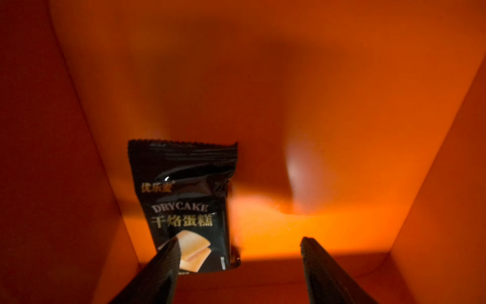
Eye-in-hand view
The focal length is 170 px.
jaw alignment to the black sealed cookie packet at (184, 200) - left by 3 centimetres, up by 3 centimetres
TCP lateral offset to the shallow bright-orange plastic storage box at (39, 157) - left by 7 centimetres
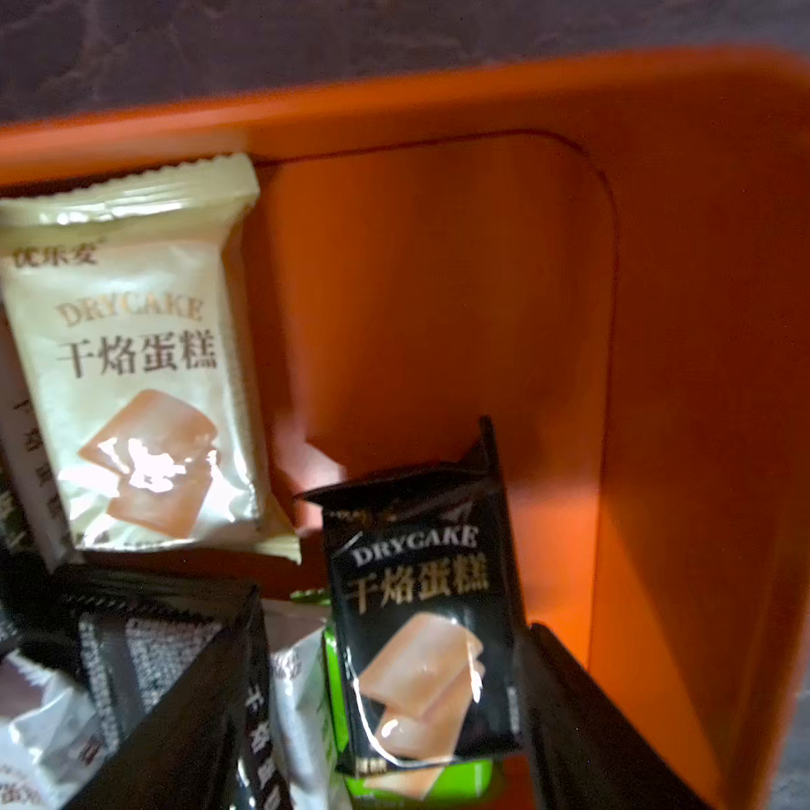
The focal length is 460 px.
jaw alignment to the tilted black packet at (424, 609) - right by 1 centimetre, up by 1 centimetre
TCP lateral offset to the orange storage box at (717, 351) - right by 5 centimetres
